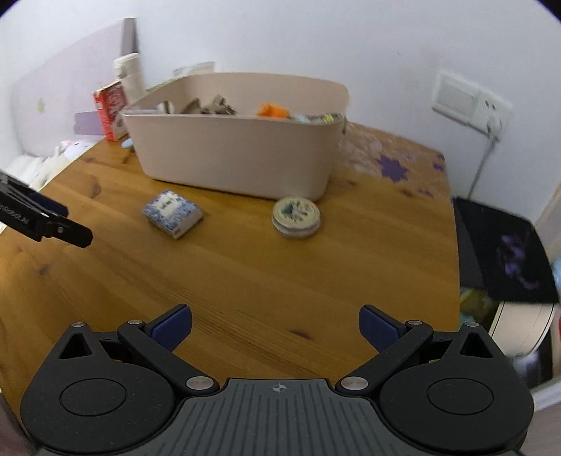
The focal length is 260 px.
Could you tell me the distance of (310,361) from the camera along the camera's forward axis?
7.51 inches

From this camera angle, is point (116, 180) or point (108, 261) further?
point (116, 180)

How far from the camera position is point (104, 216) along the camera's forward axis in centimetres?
29.7

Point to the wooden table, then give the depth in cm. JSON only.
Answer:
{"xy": [316, 274], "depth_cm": 25.1}

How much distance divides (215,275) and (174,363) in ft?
0.617

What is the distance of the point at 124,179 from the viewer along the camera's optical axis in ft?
1.157

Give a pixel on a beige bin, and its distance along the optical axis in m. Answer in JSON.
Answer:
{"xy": [231, 158], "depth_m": 0.280}

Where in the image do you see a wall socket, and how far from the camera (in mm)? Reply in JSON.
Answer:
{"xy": [470, 102], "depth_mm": 356}

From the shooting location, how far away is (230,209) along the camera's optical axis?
0.308 m

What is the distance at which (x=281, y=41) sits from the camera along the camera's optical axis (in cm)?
43.9

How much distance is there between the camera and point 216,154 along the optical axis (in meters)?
0.279

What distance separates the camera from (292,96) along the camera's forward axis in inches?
15.04

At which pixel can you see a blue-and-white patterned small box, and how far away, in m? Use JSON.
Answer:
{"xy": [173, 213], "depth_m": 0.275}

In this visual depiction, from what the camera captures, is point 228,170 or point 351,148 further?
point 351,148

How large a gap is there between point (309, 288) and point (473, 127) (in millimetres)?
477

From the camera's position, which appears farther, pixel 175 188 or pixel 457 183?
pixel 457 183

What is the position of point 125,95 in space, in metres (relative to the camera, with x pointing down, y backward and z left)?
(-0.298, -0.426, 0.330)

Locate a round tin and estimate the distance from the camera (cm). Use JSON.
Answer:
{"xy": [296, 216], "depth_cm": 27.3}

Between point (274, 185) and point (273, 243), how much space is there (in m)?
0.070

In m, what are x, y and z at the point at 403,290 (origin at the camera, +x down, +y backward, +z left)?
(0.055, -0.239, -0.124)

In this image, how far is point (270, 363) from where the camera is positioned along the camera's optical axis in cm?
18.9

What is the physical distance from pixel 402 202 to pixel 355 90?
281mm
